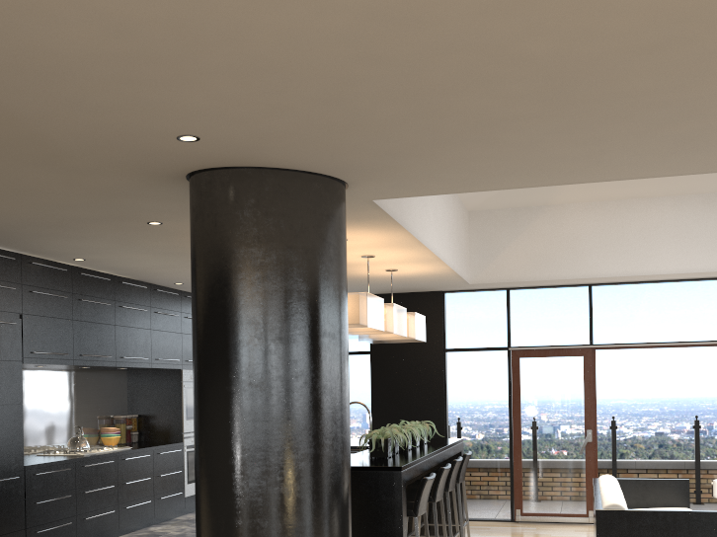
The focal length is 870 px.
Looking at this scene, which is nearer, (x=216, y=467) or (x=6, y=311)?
(x=216, y=467)

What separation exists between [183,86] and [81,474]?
5168mm

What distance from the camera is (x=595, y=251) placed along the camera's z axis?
31.3 ft

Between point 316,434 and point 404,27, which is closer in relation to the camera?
point 404,27

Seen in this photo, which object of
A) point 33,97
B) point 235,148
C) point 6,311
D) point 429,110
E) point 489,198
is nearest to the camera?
point 33,97

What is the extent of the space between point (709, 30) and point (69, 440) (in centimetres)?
666

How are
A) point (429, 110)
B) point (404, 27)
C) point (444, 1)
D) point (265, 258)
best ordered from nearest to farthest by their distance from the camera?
point (444, 1) < point (404, 27) < point (429, 110) < point (265, 258)

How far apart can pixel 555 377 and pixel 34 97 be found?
7.70m

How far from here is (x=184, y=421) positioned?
9.53 m

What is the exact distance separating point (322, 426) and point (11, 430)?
331 centimetres

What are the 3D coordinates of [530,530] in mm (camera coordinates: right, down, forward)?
(1895, 2862, 9326)

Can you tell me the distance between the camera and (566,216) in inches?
381

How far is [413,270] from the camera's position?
28.3ft

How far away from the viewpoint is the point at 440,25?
286cm

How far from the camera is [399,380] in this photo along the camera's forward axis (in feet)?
34.2

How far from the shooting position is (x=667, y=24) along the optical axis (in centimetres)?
290

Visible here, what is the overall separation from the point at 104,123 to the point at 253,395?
4.87 ft

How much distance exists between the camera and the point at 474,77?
3.33m

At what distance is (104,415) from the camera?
363 inches

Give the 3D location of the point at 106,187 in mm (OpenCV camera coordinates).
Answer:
(-1387, -443, 4852)

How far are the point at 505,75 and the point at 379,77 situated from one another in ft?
1.50

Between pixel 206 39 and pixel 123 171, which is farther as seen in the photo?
pixel 123 171

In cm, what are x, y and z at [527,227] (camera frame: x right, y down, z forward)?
(185, -44, 976)
